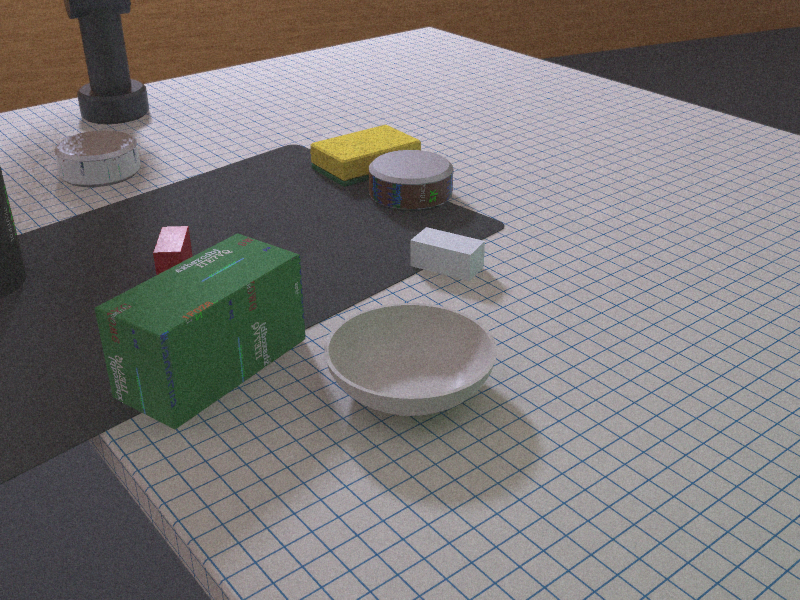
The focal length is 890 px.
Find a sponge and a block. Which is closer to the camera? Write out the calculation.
Sponge: at (357, 153), depth ≈ 93.6 cm
Block: at (447, 253), depth ≈ 75.8 cm
Compare the depths: 75.8 < 93.6
Closer to the camera: block
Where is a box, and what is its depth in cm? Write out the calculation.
Position in the image: (202, 328)
Opposite edges: (110, 381), (301, 281)
Apparent span = sqrt((301 - 110)^2 + (381 - 281)^2) = 216 px
Actual span ≈ 14.9 cm
Depth = focal length * actual span / apparent span = 890 * 14.9 / 216 = 61.4 cm
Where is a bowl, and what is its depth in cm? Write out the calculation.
Position in the image: (410, 357)
Opposite edges: (326, 359), (495, 359)
Apparent span = 495 - 326 = 169 px
Actual span ≈ 11.6 cm
Depth = focal length * actual span / apparent span = 890 * 11.6 / 169 = 61.1 cm
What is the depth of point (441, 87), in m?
1.233
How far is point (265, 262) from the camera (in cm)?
63.3
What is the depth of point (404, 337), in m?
0.662
